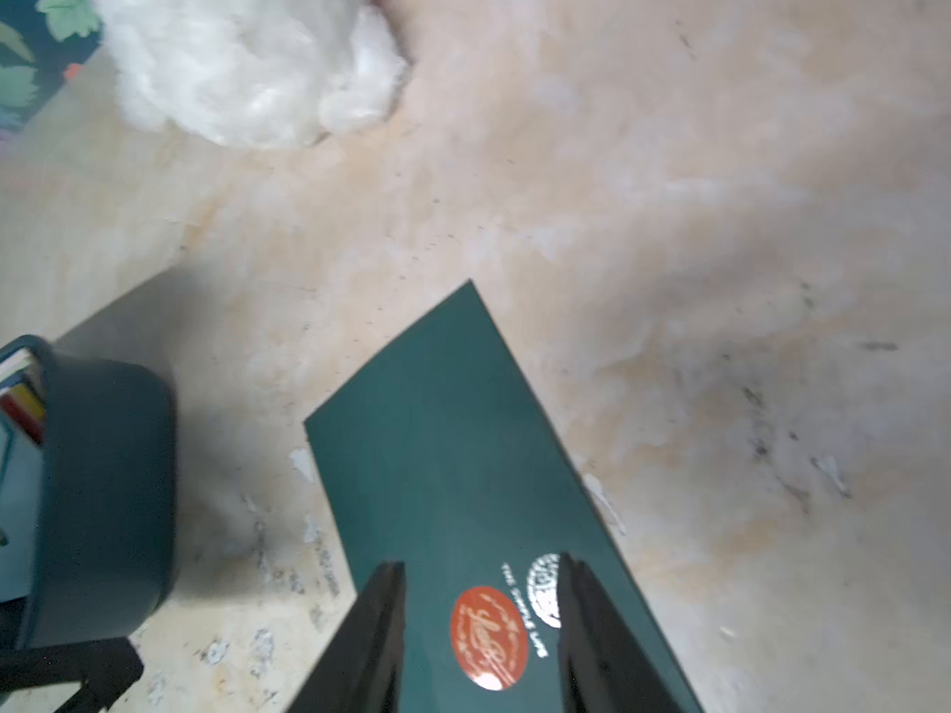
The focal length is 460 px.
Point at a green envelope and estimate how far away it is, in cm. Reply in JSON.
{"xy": [456, 495], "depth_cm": 18.2}
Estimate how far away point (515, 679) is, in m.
0.16
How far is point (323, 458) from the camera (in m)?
0.22
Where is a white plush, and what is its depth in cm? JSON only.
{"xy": [249, 40], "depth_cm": 19.4}
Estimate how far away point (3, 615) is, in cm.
31.9
